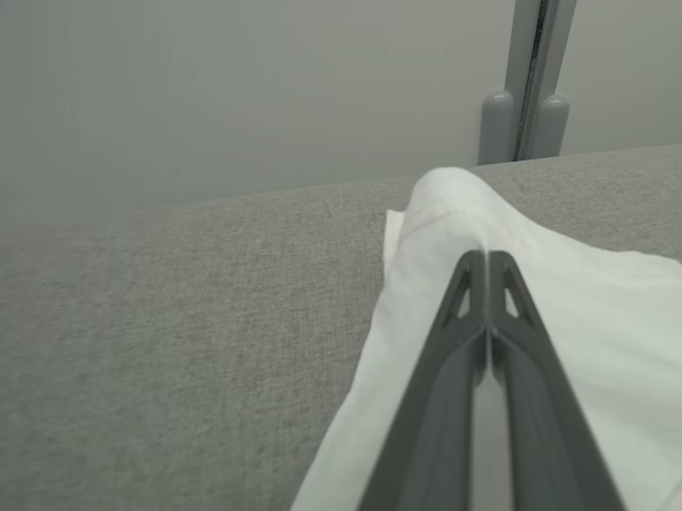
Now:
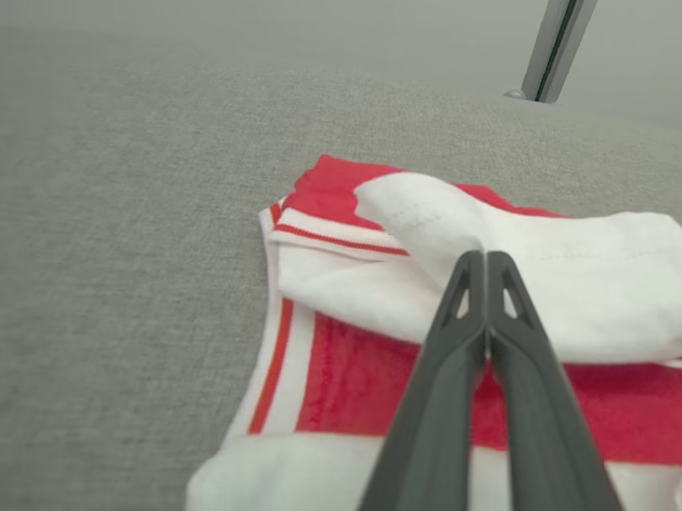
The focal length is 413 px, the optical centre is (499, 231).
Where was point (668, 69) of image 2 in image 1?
[662, 23]
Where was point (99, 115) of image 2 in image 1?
out of view
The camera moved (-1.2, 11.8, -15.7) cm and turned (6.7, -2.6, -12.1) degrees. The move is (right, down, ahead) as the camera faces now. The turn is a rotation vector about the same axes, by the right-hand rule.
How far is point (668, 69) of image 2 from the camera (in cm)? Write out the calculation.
In image 1: (662, 23)
Lens distortion: small
With the camera's turn undone = (662, 23) rotated by (-6.7, 2.6, 12.1) degrees = (710, 115)
Shift in y = 115 - 69 = 46 px
Pixels from centre = 115 - 231 = -116 px
Depth = (focal length * move down - pixels from centre * move ahead) / shift = (413 * 11.8 - (-116) * (-15.7)) / 46 = (4873.4 - 1821.2) / 46 = 3052.2 / 46 = 66.4 cm
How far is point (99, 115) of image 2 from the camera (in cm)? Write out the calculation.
In image 1: out of view, so can't triangulate
Estimated depth: about 19.1 cm
